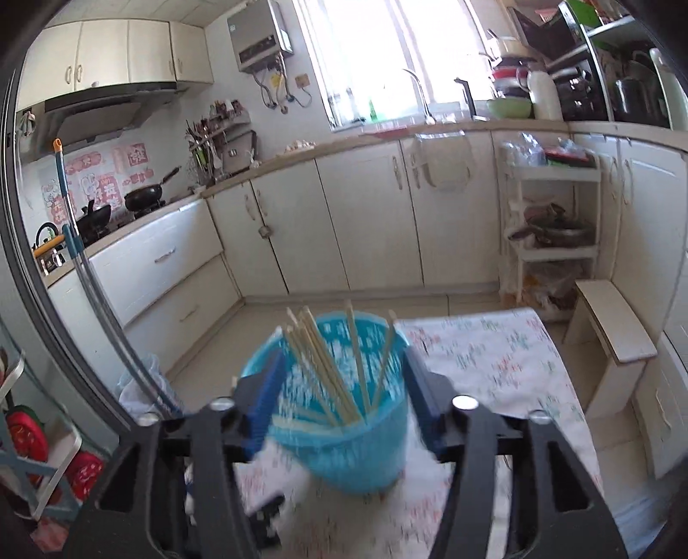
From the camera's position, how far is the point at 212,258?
1.358 metres

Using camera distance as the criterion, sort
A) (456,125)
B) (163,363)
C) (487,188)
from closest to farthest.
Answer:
1. (456,125)
2. (487,188)
3. (163,363)

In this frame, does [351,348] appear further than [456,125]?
No

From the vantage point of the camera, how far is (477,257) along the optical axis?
103.8 centimetres

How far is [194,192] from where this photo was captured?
159.1 cm

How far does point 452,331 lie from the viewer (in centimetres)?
39.7

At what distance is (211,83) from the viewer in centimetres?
133.9

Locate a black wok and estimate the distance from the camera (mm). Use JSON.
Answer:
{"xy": [145, 196], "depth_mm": 1131}

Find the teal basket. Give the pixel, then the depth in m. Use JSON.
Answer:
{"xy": [344, 438], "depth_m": 0.135}

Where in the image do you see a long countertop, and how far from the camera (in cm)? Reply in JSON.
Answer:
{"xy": [430, 128], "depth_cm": 82.8}

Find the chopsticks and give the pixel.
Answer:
[326, 379]

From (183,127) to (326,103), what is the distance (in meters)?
1.138

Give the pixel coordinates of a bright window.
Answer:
(387, 56)

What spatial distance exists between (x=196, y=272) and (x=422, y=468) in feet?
4.548

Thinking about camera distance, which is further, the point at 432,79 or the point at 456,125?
the point at 432,79

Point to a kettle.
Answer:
(47, 237)

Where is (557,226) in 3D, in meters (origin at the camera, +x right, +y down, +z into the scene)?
(0.732, -0.212, 0.673)

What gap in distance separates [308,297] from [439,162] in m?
0.962

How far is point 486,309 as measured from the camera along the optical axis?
1025 mm

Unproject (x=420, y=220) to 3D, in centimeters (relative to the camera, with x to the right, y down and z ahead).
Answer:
(31.5, -28.0, 103.9)

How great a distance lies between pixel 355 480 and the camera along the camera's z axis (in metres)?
0.179

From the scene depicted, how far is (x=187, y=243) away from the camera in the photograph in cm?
117.9

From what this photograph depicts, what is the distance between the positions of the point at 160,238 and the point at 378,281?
3.543 feet
